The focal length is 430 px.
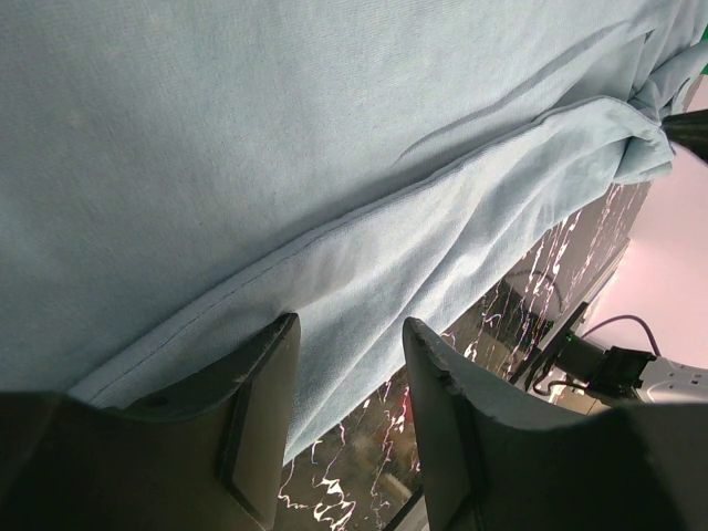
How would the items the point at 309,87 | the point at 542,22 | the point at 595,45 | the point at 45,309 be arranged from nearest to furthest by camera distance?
1. the point at 45,309
2. the point at 309,87
3. the point at 542,22
4. the point at 595,45

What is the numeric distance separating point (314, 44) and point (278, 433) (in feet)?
0.342

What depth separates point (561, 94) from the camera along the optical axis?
0.748ft

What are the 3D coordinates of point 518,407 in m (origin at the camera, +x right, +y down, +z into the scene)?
(0.027, 0.023, 0.072)

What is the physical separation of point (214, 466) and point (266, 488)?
4.4 cm

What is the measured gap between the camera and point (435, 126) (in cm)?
16.6

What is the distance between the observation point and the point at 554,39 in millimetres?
201

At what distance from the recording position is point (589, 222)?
0.484m

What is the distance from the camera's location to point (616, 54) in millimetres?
261

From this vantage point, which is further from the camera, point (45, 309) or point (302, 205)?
point (302, 205)

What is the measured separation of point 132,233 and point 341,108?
68 mm

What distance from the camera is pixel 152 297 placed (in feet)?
0.363

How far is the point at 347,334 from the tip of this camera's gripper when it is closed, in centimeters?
2.3

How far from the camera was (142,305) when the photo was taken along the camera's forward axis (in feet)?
0.361

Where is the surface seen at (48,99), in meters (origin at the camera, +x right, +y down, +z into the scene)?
(-0.055, -0.031, 0.077)

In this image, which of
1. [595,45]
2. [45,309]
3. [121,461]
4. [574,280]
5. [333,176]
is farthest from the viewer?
[574,280]

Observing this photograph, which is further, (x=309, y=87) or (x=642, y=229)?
(x=642, y=229)

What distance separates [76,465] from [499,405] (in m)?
0.061

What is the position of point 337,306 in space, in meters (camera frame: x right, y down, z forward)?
(-0.007, 0.014, 0.163)

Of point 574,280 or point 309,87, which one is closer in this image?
point 309,87

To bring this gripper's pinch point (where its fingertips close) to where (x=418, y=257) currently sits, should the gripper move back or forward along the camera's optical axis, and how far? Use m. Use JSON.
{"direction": "forward", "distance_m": 0.037}

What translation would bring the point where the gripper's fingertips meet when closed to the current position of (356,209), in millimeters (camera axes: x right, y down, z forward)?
(2, -40, 3)

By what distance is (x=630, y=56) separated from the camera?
276 millimetres

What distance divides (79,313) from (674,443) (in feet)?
0.362

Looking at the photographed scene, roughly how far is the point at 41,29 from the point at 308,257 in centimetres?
8.4

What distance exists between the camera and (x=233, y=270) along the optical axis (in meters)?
0.127

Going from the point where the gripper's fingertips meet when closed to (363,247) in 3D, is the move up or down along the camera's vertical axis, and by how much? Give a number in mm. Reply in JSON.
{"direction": "up", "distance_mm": 27}
